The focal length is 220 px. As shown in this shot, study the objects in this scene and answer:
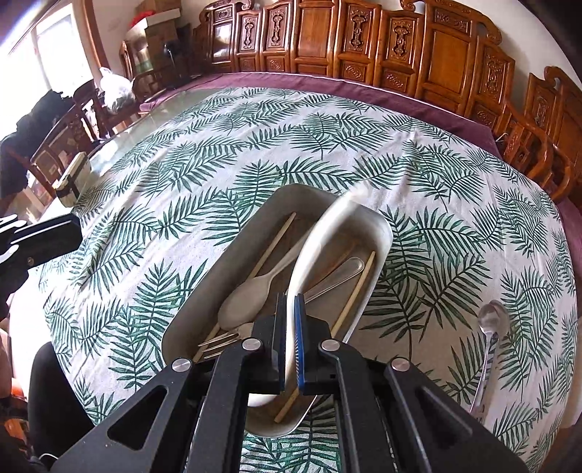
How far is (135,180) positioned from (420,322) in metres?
0.516

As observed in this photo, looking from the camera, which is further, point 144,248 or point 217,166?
point 217,166

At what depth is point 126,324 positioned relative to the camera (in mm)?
204

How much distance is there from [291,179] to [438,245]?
8.51 inches

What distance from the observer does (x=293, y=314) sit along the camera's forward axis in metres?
0.112

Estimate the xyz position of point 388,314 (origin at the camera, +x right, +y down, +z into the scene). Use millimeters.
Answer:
(97, 67, 197)

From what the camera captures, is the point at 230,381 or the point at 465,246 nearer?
the point at 230,381

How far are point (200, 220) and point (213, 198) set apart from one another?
4.1 centimetres

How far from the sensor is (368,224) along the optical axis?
8.17 inches

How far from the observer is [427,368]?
0.532 ft

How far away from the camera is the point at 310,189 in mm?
221

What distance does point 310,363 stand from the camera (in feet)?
0.243

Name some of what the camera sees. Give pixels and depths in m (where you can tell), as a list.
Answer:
- white plastic ladle-like spoon (309, 262)
- clear plastic spoon (489, 338)
- grey oblong metal tray (378, 226): 0.198 m

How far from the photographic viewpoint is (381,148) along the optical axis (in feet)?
1.121

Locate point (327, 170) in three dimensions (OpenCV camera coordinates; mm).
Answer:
(56, -110, 313)

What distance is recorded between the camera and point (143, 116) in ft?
1.952

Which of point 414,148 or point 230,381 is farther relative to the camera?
point 414,148

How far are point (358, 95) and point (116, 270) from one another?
98.0 cm
